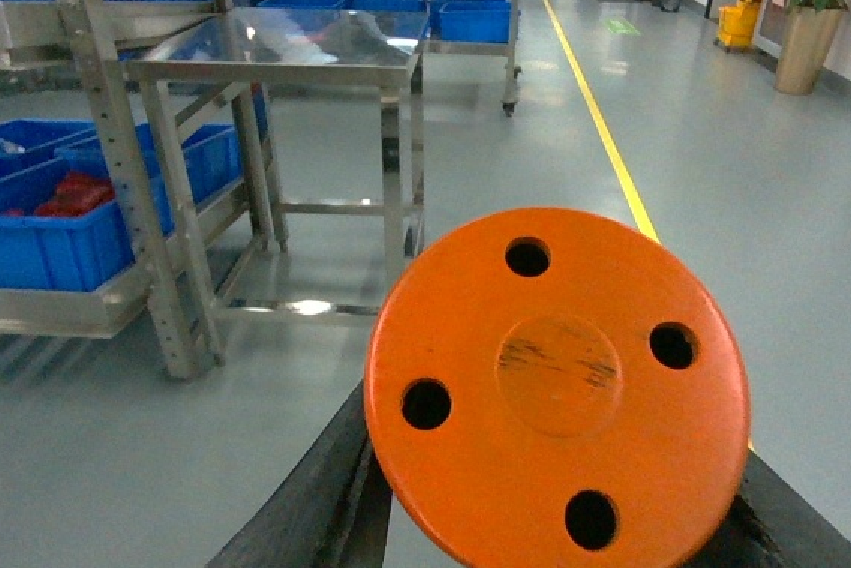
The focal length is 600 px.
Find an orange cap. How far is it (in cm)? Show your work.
Pixel: (556, 373)
Edge pixels: (366, 400), (746, 400)
Apparent size = 746 − 366 = 380 px
Physical size ≈ 4.3 cm
Depth = focal length × physical size ÷ apparent size = 600 × 4.3 ÷ 380 = 6.8 cm
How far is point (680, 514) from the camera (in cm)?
6.3
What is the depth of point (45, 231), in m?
1.172
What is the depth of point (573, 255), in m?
0.070
